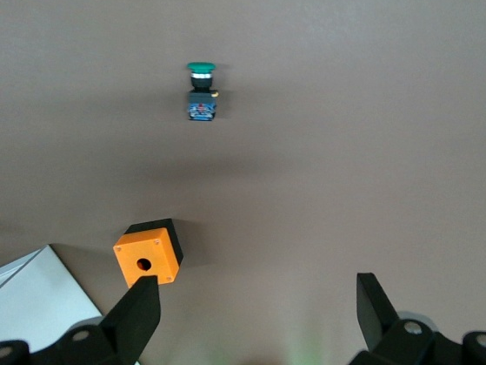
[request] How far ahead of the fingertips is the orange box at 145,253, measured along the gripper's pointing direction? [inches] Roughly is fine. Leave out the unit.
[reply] 13
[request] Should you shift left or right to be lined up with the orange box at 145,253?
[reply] left
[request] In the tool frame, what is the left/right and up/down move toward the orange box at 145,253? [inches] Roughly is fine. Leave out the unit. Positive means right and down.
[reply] (-7, 5)
